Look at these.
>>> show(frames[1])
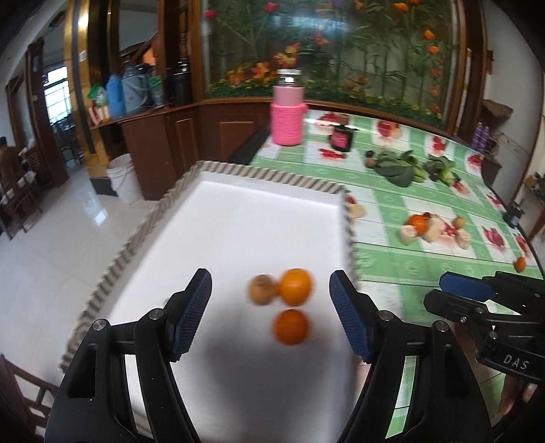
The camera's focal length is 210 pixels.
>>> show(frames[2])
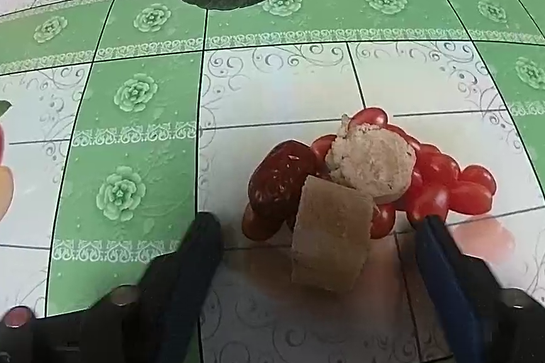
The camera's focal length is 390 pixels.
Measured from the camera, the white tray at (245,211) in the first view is 28.1 centimeters away.
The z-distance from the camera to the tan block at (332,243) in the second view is 10.5 centimeters.
